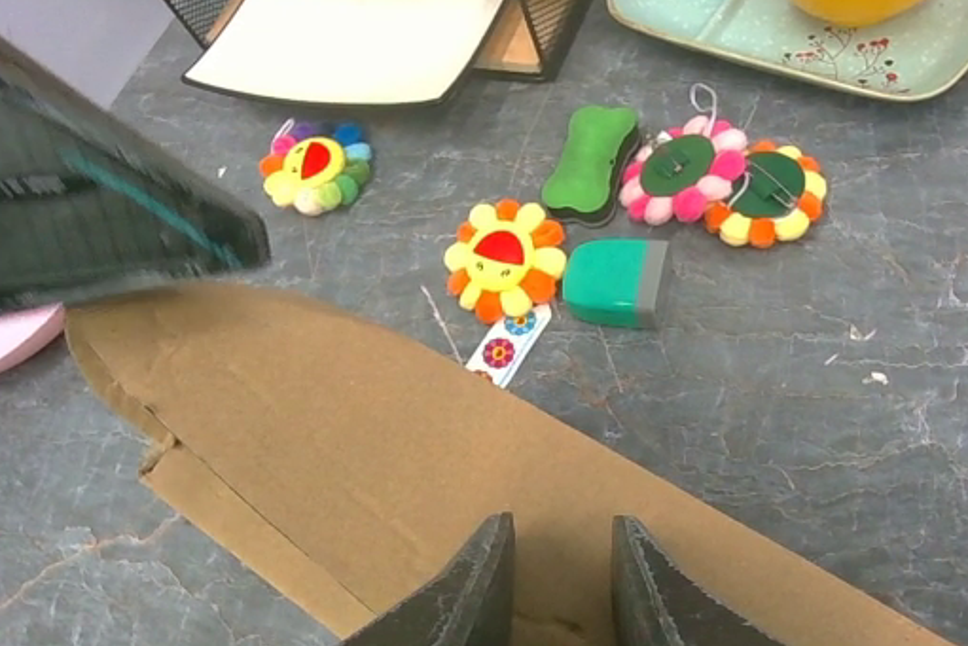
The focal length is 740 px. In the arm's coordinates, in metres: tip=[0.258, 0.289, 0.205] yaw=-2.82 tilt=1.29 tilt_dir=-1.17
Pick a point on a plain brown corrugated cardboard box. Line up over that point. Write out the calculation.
Plain brown corrugated cardboard box: at (322, 444)
Spot straight below the gripper: (572, 542)
Offset right in the picture ≈ -0.053 m
Offset up in the picture ≈ 0.022 m
Picture right, in the arm's axes = (cos(yaw), sin(yaw)) = (cos(-2.82), sin(-2.82)) = (-0.949, -0.316)
Picture up, in the arm's axes = (-sin(yaw), cos(yaw)) = (0.316, -0.949)
Move = offset right × picture right + offset up × picture up = -0.053 × (-0.949, -0.316) + 0.022 × (0.316, -0.949) = (0.057, -0.004) m
Target = tip + move = (0.258, 0.289) + (0.057, -0.004) = (0.315, 0.285) m
Distance to move = √(0.057² + (-0.004)²) = 0.057 m
Lined up before moving (within 0.02 m)? 0.057 ≥ 0.02, so no
